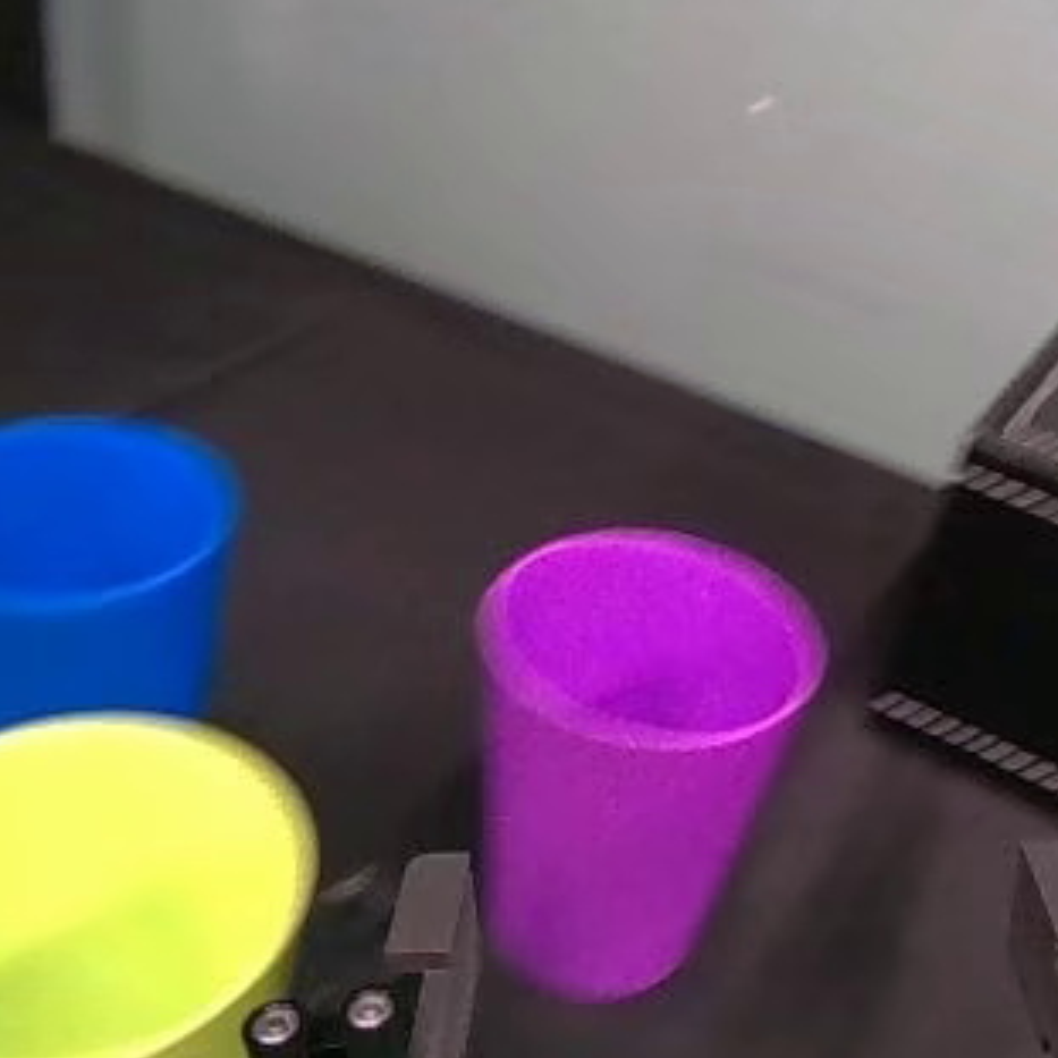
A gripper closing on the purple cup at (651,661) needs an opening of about 2 inches.
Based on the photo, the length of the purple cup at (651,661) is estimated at 4 inches.
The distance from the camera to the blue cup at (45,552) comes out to 11 inches.
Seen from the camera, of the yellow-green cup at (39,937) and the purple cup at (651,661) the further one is the purple cup.
